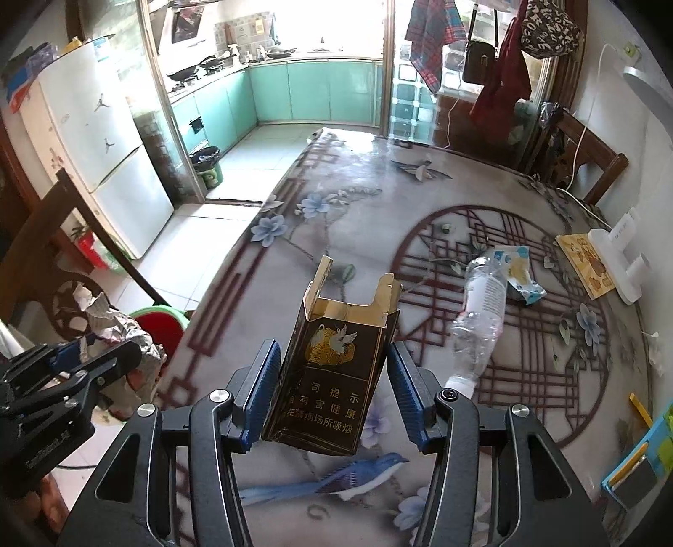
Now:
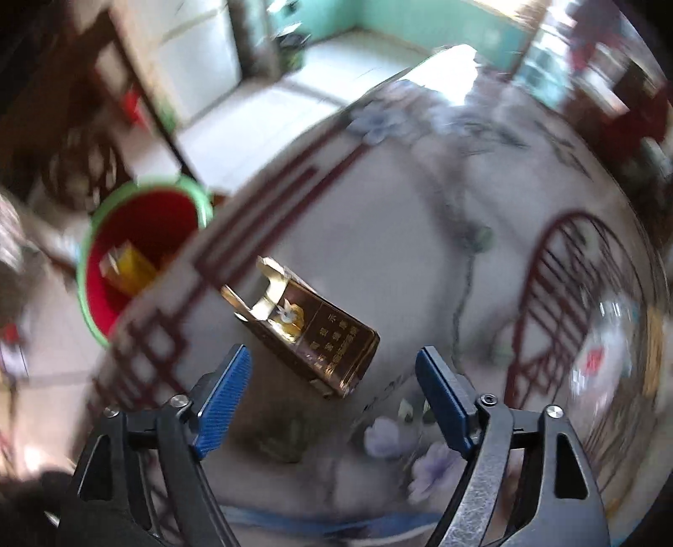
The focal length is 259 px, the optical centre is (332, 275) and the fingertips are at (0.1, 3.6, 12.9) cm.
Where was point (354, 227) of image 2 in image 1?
[268, 298]
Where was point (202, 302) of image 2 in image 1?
[199, 365]
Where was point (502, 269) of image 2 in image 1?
[367, 286]
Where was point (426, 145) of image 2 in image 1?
[301, 231]
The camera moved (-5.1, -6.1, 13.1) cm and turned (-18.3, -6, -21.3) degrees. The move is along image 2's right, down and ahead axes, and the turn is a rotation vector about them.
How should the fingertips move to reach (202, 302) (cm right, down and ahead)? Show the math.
Match in image 1: (199, 365)
Lens distortion: too large to triangulate
Depth by eye: about 16.2 cm
Right of the camera: about -8.9 cm
Down from the camera: about 1.8 cm
Offset = (right, down, depth) - fingertips = (-8.9, 1.8, 16.2) - (0.1, 3.6, 12.9) = (-9.0, -1.8, 3.3) cm
Between the fingers? no
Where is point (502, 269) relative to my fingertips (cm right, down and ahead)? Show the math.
Match in image 1: (367, 286)
Lens distortion: too large to triangulate
Depth by eye: about 18.0 cm
Right of the camera: about 14.0 cm
Down from the camera: about -0.5 cm
Offset = (right, down, depth) - fingertips = (14.0, -0.5, 18.0) - (0.1, 3.6, 12.9) = (13.9, -4.1, 5.1) cm
Between the fingers? no
